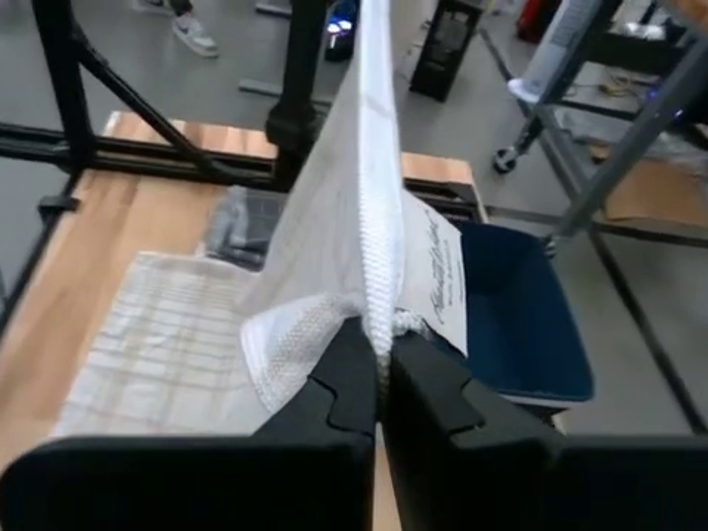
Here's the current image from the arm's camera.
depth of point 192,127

About 940 mm.

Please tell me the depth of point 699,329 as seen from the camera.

About 2139 mm.

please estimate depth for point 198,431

About 567 mm.

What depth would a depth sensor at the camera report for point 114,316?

About 639 mm.

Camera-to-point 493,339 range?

About 770 mm.

